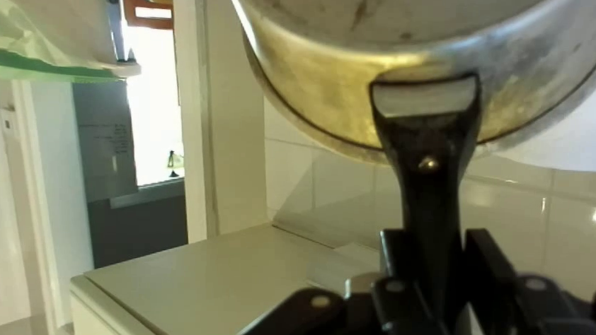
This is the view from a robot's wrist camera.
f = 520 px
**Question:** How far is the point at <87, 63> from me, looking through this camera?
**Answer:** 44.5 cm.

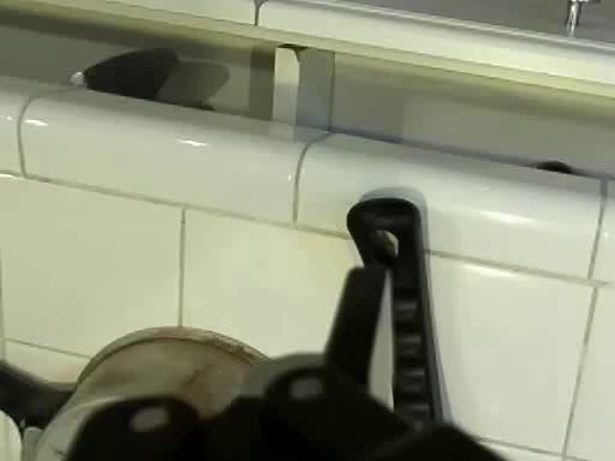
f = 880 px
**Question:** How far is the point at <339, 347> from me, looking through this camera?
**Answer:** 13.0 cm.

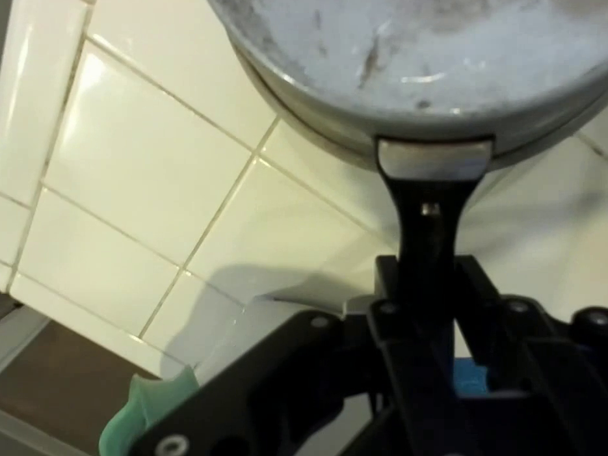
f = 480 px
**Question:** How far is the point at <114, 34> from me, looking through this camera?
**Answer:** 25.3 cm.

